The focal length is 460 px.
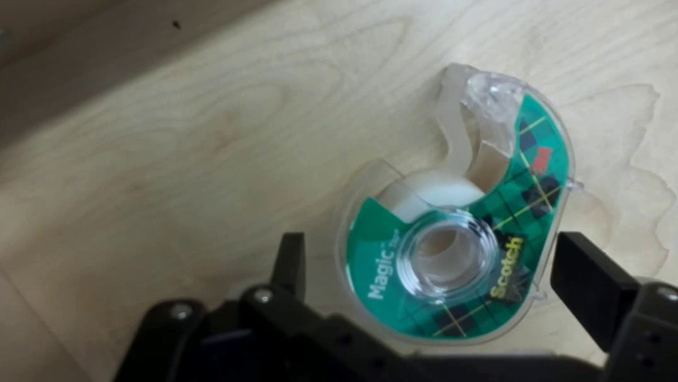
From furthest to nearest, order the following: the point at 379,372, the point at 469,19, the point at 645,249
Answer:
1. the point at 645,249
2. the point at 469,19
3. the point at 379,372

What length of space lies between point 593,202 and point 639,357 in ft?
0.35

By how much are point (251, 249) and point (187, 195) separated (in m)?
0.03

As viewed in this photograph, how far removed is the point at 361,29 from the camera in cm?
15.6

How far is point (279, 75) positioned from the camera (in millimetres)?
159

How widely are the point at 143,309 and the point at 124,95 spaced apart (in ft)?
0.27

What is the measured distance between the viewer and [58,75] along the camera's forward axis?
0.510ft

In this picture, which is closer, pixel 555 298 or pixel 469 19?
pixel 469 19

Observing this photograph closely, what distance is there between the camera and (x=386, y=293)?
0.17m

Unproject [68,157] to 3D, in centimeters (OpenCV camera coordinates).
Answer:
(-9.5, -1.2, 16.4)

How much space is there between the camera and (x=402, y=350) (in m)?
0.19

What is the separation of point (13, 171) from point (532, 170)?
18.1 centimetres

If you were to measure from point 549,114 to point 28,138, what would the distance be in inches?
7.01

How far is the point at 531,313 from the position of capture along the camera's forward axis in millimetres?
194

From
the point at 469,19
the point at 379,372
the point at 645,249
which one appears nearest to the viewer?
the point at 379,372

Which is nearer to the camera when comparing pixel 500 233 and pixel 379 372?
pixel 379 372

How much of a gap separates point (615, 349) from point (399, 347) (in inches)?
4.49

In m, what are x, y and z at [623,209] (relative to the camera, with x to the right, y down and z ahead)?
(0.113, 0.007, 0.182)

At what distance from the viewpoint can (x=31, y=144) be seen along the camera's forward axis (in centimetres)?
16.2

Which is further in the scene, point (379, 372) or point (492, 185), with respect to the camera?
point (492, 185)

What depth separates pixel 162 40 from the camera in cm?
15.4

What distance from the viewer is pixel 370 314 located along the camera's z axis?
16.9 centimetres

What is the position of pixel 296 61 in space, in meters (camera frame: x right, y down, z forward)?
(-0.015, -0.044, 0.158)
